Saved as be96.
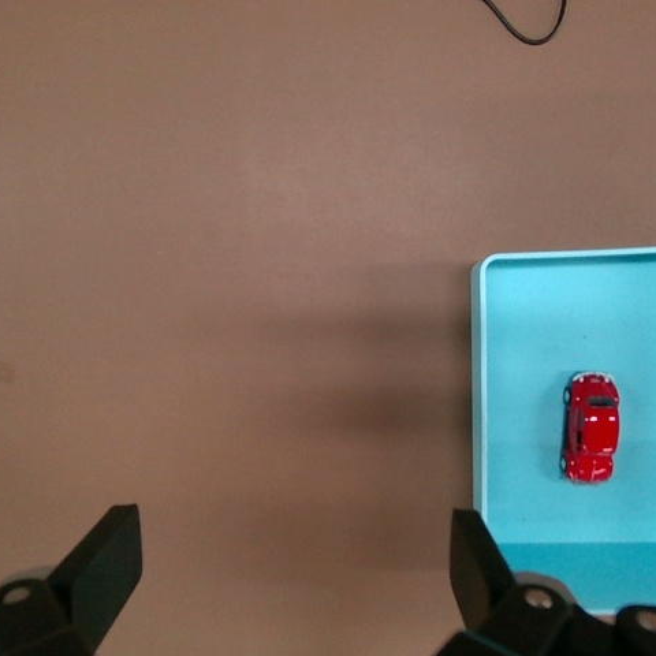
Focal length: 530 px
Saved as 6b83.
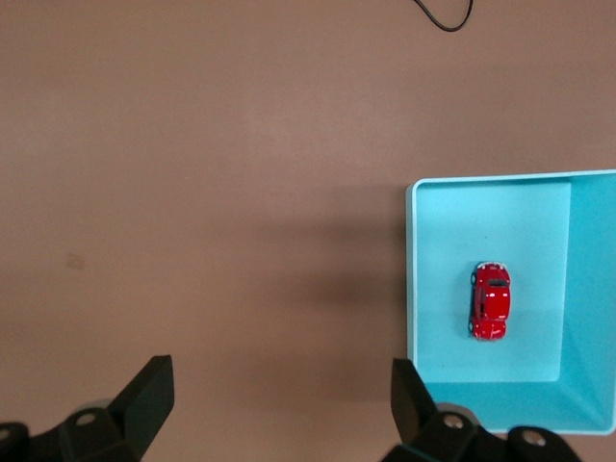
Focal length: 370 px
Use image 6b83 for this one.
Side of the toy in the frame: right.
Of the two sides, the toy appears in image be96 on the right.
